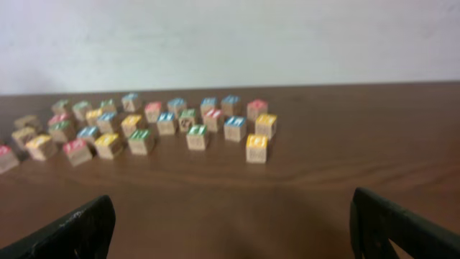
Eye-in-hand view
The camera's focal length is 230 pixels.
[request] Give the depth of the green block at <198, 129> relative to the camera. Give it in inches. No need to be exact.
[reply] Looks like 16 in.
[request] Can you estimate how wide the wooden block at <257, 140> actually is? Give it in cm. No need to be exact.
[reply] Approximately 3 cm.
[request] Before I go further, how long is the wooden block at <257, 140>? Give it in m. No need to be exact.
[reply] Maybe 0.04 m.
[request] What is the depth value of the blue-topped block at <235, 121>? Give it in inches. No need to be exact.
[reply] The depth is 16 in.
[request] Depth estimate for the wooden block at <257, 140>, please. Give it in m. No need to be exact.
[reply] Maybe 0.35 m.
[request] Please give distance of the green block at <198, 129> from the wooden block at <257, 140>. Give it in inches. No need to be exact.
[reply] approx 4 in
